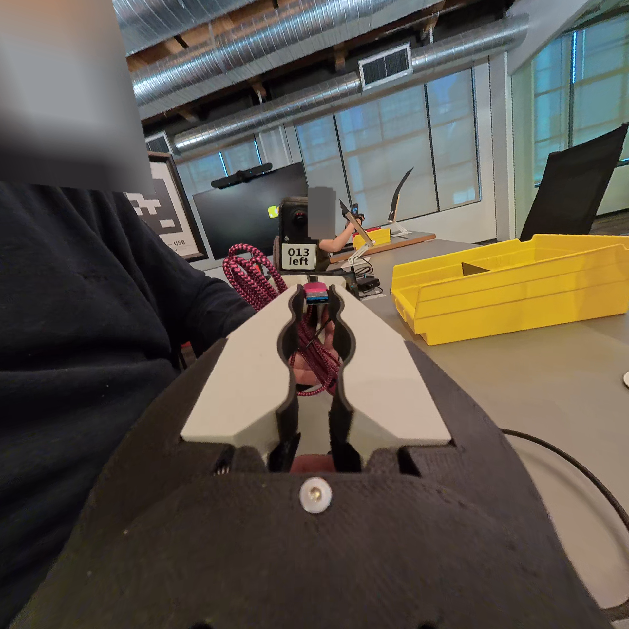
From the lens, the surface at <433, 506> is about 0.05 meters away.
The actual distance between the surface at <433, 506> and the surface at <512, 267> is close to 0.40 meters.
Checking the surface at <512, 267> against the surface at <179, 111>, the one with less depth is the surface at <512, 267>.
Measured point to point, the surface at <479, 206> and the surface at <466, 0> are 2.67 meters apart.
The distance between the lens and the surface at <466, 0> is 3.09 meters.
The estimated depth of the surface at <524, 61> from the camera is 3.53 meters.
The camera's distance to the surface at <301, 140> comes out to 4.69 meters.
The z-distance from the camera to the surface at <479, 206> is 4.74 meters.
